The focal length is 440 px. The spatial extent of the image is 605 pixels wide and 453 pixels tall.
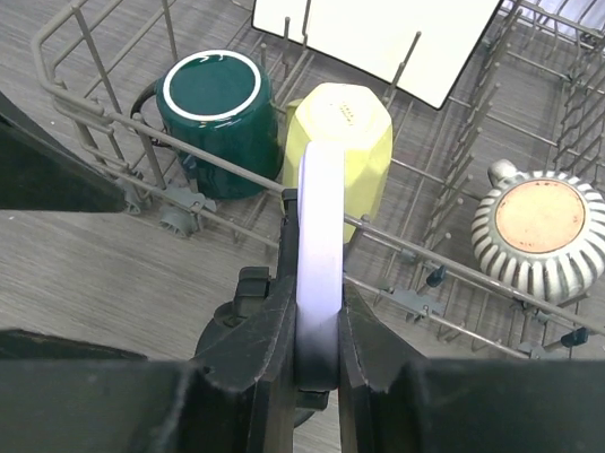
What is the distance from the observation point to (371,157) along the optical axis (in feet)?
0.937

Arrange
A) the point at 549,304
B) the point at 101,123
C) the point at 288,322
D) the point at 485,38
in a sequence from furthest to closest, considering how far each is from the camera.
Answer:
the point at 485,38
the point at 101,123
the point at 549,304
the point at 288,322

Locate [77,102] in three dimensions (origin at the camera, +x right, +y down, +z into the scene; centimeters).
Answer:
(-13.1, -7.2, 26.6)

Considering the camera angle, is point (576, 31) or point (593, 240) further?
point (576, 31)

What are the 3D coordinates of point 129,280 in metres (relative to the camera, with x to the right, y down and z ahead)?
(-0.147, 0.046, 0.381)

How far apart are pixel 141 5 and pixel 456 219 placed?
41.4 cm

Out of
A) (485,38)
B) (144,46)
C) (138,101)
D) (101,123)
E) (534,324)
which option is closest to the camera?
(101,123)

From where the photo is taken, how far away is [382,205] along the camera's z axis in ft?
1.419

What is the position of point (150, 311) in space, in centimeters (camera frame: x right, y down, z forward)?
(-12.6, 7.1, 37.3)

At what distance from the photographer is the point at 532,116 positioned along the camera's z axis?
496 mm

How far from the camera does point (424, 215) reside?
1.415 feet

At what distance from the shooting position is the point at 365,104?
0.295 m

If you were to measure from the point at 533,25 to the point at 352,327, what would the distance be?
569 mm

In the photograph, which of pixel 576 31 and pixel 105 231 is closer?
pixel 105 231

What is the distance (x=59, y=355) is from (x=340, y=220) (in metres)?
0.106

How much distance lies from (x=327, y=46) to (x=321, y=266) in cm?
37.6

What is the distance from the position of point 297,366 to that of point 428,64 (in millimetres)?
375

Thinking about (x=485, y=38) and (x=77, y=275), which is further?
(x=485, y=38)

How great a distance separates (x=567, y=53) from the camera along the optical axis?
21.31 inches

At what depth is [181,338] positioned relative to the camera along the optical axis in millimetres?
367

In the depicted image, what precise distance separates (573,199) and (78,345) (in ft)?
1.011

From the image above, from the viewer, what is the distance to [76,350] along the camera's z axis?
15.7 cm

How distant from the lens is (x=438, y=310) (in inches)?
12.29
